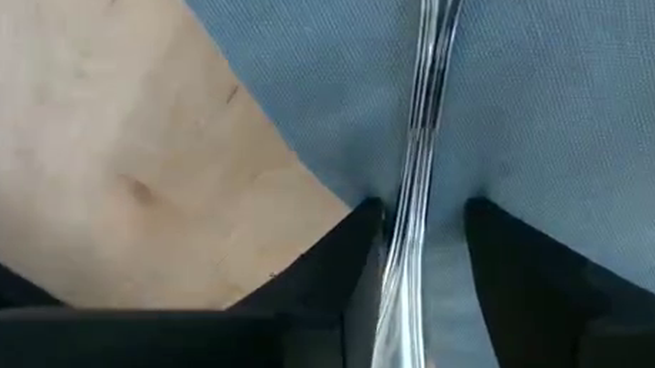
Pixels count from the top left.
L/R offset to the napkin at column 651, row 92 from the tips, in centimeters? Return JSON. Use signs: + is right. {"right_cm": 4.8}
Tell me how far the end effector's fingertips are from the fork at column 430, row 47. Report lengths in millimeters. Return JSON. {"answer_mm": 41}
